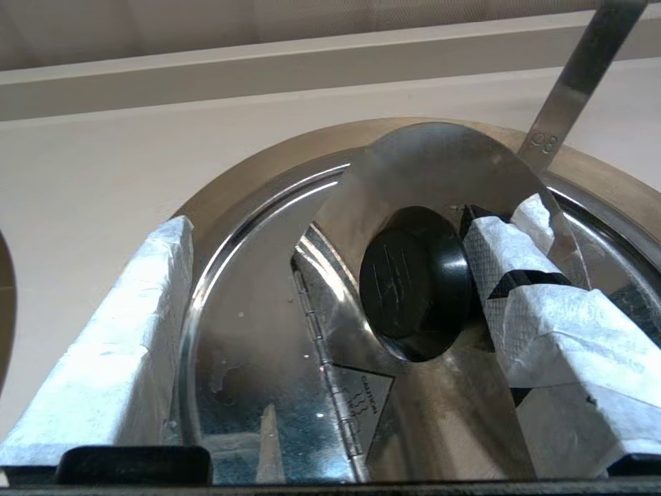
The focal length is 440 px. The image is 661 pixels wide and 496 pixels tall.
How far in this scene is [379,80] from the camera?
276 mm

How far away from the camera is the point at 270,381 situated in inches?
6.55

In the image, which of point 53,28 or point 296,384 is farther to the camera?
point 53,28

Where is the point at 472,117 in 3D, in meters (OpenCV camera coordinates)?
(0.077, -0.071, 0.249)

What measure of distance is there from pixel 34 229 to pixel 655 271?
0.915 feet

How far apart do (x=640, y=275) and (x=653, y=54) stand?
0.163 meters

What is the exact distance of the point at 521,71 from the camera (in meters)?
0.272

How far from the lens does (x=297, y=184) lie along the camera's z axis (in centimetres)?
21.5

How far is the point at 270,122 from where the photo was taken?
25.1cm

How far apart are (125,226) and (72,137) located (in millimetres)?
78

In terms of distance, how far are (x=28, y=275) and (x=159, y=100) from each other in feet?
0.416

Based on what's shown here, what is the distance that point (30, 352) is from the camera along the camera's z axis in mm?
178

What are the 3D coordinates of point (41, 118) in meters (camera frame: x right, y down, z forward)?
(-0.175, -0.078, 0.253)

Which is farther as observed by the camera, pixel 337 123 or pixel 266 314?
pixel 337 123

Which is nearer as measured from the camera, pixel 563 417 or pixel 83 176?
pixel 563 417

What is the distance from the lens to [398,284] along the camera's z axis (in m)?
0.110

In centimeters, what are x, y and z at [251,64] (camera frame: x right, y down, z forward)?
(-4.8, -11.1, 26.6)

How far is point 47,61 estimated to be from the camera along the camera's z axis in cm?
27.0

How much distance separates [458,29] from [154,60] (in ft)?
0.611

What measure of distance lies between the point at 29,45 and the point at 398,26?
233 millimetres

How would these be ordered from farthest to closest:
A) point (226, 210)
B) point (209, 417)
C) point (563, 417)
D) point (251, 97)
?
point (251, 97) → point (226, 210) → point (209, 417) → point (563, 417)

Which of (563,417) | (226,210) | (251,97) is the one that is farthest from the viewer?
(251,97)

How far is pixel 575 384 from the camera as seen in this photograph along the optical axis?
2.62 inches
